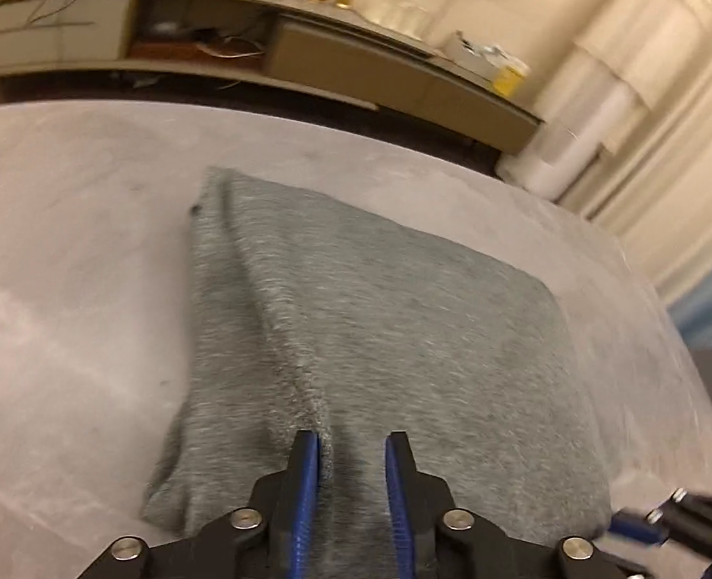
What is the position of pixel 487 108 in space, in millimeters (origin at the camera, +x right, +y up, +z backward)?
(542, 768, -1464)

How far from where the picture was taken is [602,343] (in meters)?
0.365

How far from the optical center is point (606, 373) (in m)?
0.334

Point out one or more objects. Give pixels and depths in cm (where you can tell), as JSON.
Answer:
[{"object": "pale grey table", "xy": [2, 333]}, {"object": "grey knitted garment", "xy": [387, 333], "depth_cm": 19.2}, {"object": "long low sideboard", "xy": [289, 50], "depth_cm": 112.9}]

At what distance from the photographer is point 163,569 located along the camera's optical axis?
5.7cm

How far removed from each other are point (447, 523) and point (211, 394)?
0.113 meters

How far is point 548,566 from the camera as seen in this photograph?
2.30 inches

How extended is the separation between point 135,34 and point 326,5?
2.289 feet

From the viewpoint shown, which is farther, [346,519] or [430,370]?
[430,370]

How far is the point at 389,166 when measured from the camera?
0.392 meters

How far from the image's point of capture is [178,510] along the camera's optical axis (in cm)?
12.1

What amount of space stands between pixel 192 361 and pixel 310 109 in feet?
4.701

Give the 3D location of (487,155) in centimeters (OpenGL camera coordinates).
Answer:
(66.0, 69.3, -184.8)

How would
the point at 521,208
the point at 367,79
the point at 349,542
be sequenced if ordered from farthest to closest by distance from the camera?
the point at 367,79
the point at 521,208
the point at 349,542

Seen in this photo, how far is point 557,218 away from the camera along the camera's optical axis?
53.7 centimetres

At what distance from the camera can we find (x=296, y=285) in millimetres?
187

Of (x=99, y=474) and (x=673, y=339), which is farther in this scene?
(x=673, y=339)

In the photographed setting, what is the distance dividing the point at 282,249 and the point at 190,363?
0.075 meters
